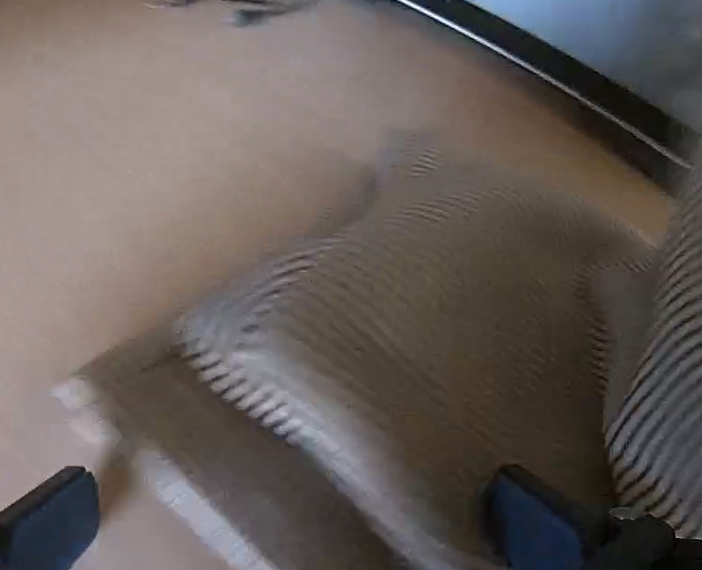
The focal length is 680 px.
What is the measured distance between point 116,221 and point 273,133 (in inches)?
3.94

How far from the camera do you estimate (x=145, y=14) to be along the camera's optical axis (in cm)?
37.7

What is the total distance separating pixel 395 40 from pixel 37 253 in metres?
0.306

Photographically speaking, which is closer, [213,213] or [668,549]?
[668,549]

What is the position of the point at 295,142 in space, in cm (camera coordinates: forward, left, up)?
(30.6, 2.5, 6.6)

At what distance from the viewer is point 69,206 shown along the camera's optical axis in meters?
0.234

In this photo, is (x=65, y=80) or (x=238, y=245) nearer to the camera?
(x=238, y=245)

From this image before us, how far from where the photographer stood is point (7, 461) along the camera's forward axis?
15.3 centimetres

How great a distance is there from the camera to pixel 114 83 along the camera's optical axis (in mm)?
307

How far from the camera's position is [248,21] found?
15.70 inches

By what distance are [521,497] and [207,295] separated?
123 mm

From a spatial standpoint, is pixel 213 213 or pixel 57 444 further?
pixel 213 213

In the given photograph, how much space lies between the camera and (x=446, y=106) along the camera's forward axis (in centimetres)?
38.0

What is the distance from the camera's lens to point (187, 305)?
21.4cm

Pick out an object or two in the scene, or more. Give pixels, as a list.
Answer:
- garment (379, 331)

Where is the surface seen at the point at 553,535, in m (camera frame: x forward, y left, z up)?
(0.114, -0.038, -0.045)

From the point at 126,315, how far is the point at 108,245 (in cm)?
3.4

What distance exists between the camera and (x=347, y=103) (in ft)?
1.143
